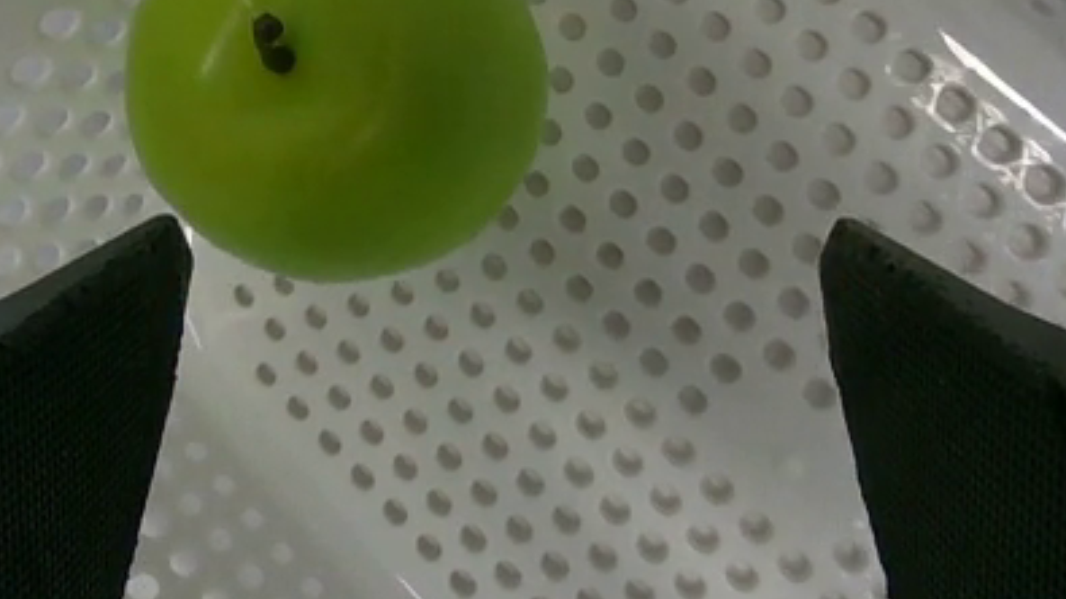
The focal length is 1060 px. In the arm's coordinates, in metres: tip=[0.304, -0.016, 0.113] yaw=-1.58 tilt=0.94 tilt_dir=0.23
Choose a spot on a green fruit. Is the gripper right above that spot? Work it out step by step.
Green fruit: at (338, 60)
Spot straight below the gripper: (632, 270)
Error right in the picture ≈ -0.037 m
Error up in the picture ≈ 0.041 m
Picture right, in the arm's axes = (cos(yaw), sin(yaw)) = (cos(-1.58), sin(-1.58)) = (-0.009, -1.000)
Picture up, in the arm's axes = (-sin(yaw), cos(yaw)) = (1.000, -0.009)
Move = error right × picture right + error up × picture up = -0.037 × (-0.009, -1.000) + 0.041 × (1.000, -0.009) = (0.041, 0.037) m
Target = tip + move = (0.304, -0.016) + (0.041, 0.037) = (0.345, 0.021) m
Length of the move = √(0.041² + 0.037²) = 0.055 m
Lined up (within 0.02 m)? 0.055 ≥ 0.02, so no
